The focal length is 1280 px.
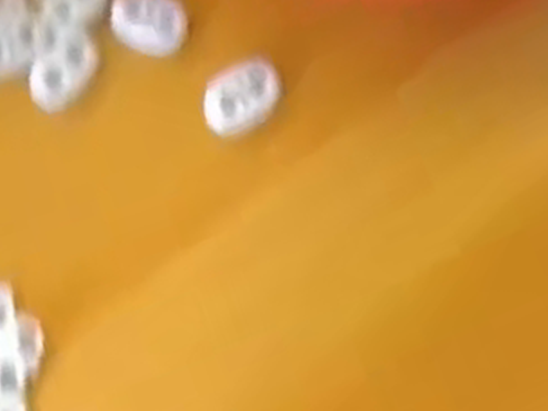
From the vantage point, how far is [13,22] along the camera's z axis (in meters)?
0.358

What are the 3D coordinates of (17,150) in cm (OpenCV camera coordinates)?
(-7.0, -1.5, 34.6)

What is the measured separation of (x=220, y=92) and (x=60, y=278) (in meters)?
0.069

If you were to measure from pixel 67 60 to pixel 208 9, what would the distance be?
0.043m

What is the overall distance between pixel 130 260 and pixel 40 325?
29 mm

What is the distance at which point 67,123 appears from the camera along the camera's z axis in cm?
35.1

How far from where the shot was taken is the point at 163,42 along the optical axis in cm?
36.0

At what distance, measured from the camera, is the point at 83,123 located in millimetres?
351

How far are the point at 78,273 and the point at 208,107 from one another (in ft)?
0.194

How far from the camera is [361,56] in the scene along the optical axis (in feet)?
1.169

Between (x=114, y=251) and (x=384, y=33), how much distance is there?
9.6 centimetres

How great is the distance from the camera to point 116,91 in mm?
355

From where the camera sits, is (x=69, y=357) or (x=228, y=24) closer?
(x=69, y=357)

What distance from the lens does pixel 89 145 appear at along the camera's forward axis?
0.349m

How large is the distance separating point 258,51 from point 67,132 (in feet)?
0.192

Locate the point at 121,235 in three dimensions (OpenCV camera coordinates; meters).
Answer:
(-0.041, 0.008, 0.341)

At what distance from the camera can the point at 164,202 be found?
34.6 cm

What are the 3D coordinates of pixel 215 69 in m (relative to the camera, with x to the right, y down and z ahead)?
(-0.016, -0.038, 0.358)

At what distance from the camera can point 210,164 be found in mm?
350
